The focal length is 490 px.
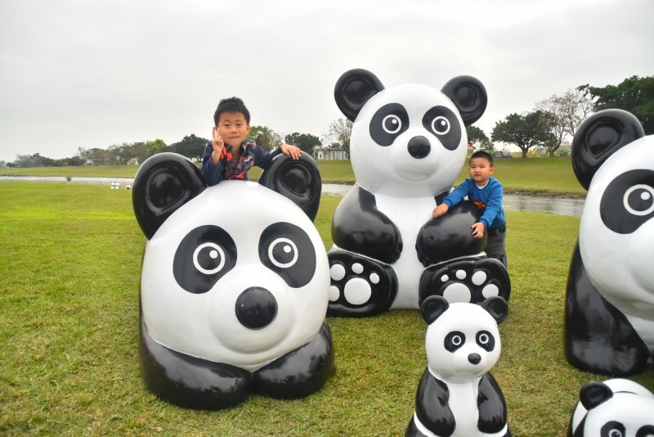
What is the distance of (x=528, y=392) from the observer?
9.41 ft

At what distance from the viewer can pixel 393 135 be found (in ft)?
13.4

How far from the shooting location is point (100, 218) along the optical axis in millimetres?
10820

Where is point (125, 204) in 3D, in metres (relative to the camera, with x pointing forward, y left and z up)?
(14.52, 5.91, 0.40)

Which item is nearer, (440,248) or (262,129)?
(440,248)

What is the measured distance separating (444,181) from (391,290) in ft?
3.36

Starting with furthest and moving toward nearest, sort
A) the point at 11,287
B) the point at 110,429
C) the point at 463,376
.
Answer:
1. the point at 11,287
2. the point at 110,429
3. the point at 463,376

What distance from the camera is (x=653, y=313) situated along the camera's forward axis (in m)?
2.74

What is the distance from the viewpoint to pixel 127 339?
12.0 ft

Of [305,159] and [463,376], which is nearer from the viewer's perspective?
[463,376]

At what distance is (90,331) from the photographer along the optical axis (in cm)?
381

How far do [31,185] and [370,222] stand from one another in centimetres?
2573

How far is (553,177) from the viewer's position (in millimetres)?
29547

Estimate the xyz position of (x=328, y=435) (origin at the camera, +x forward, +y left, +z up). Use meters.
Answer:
(2.43, -0.01, -1.07)

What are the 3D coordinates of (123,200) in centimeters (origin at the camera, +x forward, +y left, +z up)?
(1625, 670, 60)

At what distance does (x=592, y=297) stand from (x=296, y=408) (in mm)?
1939

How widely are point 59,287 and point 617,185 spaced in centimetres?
493

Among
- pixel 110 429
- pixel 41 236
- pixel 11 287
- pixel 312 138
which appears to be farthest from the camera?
pixel 312 138

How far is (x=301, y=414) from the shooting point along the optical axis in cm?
262

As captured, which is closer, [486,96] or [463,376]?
[463,376]

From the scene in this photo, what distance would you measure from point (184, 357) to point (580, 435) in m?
1.90

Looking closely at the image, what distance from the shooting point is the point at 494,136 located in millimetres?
42438

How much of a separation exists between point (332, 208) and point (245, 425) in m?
11.3
